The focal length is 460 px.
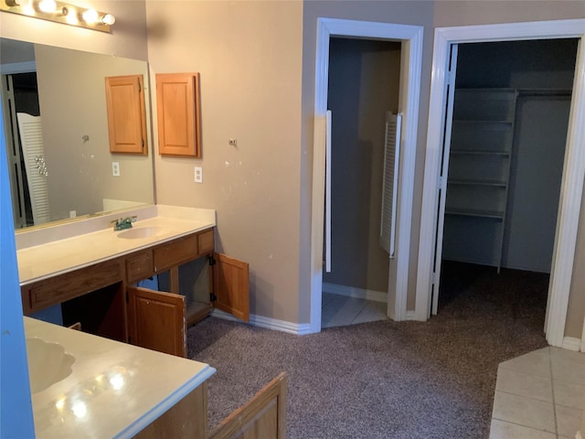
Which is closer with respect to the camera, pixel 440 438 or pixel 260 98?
pixel 440 438

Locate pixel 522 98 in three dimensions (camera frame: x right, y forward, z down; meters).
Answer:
(2.30, 4.57, -1.21)

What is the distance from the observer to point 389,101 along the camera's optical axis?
3.70 meters

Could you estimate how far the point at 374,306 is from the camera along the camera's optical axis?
3.83m

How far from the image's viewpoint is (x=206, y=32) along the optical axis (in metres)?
3.21

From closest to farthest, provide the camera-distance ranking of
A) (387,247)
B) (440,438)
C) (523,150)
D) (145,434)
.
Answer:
1. (145,434)
2. (440,438)
3. (387,247)
4. (523,150)

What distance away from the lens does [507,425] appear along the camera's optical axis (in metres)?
2.28

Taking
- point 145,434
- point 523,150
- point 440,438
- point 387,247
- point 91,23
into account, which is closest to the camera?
point 145,434

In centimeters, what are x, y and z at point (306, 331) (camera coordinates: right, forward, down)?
(10, 329, 81)

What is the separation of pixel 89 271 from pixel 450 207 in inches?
155

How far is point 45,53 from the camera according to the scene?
2.66m

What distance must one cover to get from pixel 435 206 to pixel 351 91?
1206mm

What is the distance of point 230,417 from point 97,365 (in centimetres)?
36

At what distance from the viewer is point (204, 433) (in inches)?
44.1

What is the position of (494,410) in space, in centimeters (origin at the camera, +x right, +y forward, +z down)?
(106, 240, 100)

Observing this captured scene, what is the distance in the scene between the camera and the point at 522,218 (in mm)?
4754

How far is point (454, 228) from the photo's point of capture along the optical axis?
5.12 meters

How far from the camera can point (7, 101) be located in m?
2.41

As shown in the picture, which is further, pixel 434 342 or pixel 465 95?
pixel 465 95

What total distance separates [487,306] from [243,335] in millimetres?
2046

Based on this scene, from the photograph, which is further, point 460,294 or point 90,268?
point 460,294

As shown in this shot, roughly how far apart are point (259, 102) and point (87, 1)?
1.23 meters

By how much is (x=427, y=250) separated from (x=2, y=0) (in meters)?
3.03
